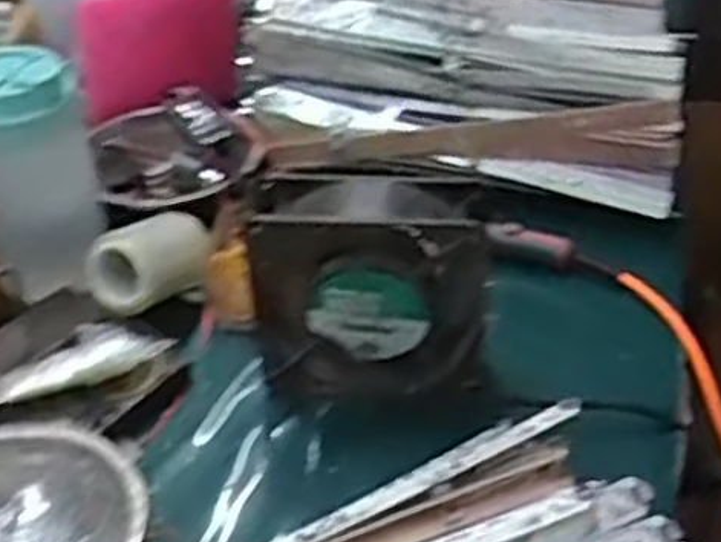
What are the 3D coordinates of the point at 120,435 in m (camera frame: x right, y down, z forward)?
(-0.126, 0.086, 0.541)

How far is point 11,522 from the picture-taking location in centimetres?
49.5

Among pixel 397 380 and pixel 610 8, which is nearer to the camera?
pixel 397 380

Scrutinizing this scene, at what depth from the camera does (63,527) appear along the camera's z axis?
497 mm

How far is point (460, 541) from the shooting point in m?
0.439

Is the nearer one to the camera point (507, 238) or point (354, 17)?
point (507, 238)

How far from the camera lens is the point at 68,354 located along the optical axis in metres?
0.549

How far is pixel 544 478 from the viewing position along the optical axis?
0.475 m

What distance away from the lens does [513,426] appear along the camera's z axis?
49.6cm

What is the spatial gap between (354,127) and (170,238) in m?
0.176

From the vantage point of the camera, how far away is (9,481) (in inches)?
19.69

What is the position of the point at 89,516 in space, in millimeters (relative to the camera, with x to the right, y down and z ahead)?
(-132, 120, 503)

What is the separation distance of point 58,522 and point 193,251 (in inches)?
7.20

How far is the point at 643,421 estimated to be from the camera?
53.0 cm

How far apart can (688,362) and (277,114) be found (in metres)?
0.329

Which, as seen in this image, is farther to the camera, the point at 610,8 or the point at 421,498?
the point at 610,8

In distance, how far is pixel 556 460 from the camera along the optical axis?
0.482 metres

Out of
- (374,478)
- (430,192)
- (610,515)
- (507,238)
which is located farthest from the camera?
(507,238)

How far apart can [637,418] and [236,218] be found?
272 mm

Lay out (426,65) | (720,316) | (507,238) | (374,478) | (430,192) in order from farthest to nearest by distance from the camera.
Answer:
(720,316)
(426,65)
(507,238)
(374,478)
(430,192)

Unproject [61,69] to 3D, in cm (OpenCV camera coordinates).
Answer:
(-16.6, -11.2, 57.9)

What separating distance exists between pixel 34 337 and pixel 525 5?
0.404 m

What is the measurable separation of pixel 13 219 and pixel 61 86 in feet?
0.284
